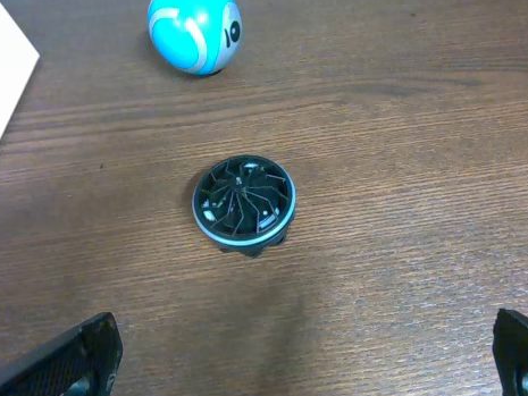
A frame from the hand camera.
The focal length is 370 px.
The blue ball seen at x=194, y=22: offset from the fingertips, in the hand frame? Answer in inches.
2.4 inches left, 3.0 inches up and 6.7 inches forward
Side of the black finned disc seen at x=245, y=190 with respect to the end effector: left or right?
left
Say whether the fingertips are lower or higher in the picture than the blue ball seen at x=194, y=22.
lower
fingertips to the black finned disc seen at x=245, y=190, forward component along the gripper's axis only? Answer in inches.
4.0 inches
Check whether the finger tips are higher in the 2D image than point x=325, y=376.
yes
